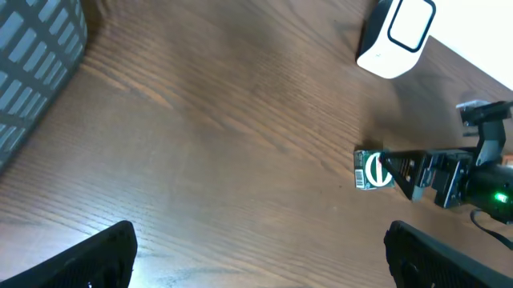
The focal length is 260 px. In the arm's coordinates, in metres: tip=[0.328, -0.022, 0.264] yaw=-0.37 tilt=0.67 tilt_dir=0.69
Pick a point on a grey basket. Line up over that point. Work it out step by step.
Grey basket: at (43, 29)
Where the gripper would land: (183, 190)
Offset right in the picture ≈ -0.124 m
Offset up in the picture ≈ 0.134 m
Picture right, in the arm's axes = (cos(yaw), sin(yaw)) = (cos(-0.37), sin(-0.37)) = (0.932, -0.362)
Picture up, in the arm's axes = (-sin(yaw), cos(yaw)) = (0.362, 0.932)
Move = offset right × picture right + offset up × picture up = -0.124 × (0.932, -0.362) + 0.134 × (0.362, 0.932) = (-0.067, 0.170) m
Target = tip + move = (0.328, -0.022) + (-0.067, 0.170) = (0.261, 0.148) m
Length of the move = √((-0.067)² + 0.170²) = 0.183 m
Lined up to begin with (within 0.02 m)? 0.183 ≥ 0.02, so no
